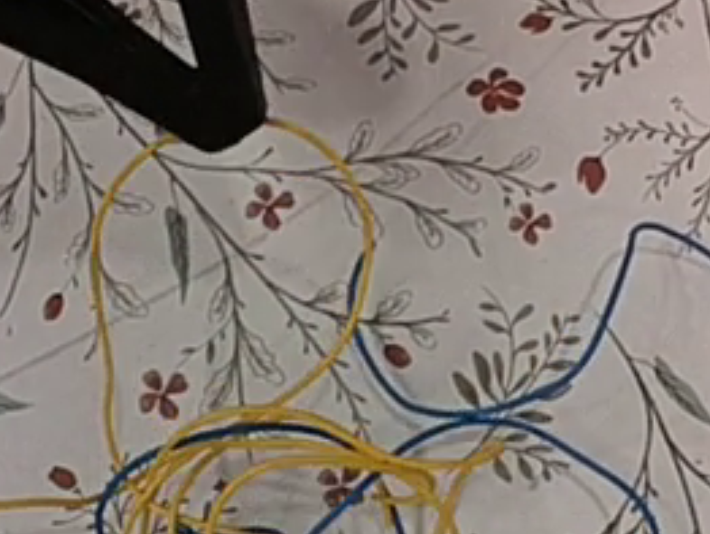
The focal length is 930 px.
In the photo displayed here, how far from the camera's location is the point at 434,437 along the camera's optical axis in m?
0.242

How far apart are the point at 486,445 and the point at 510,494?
0.048ft

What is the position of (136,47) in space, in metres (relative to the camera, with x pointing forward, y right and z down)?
(0.191, -0.047, -0.047)

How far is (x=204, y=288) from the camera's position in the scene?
257mm

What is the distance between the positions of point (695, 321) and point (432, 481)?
9.0cm

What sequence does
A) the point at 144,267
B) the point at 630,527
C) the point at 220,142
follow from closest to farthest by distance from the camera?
the point at 220,142 → the point at 630,527 → the point at 144,267

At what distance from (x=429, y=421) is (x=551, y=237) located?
0.065m

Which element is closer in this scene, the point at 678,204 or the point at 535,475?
the point at 535,475

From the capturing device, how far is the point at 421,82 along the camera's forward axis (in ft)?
0.930

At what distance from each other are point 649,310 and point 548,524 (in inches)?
2.69

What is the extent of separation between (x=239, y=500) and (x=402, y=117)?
0.123 metres

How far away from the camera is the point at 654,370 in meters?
0.249

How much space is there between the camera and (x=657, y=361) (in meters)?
0.250

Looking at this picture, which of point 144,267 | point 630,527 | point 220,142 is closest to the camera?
point 220,142

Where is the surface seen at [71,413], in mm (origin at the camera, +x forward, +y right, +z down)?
(244, -78, 40)

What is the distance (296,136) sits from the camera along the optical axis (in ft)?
0.904

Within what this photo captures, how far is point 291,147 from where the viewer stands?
27.4 cm

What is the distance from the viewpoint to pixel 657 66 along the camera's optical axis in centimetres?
28.7

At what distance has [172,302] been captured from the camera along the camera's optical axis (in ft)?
0.840

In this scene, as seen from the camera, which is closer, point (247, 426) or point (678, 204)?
point (247, 426)

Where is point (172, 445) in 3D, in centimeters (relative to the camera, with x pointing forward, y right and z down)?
(24.1, -4.9, 4.8)

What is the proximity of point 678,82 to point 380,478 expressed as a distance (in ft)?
0.521

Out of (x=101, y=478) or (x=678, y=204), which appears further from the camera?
(x=678, y=204)
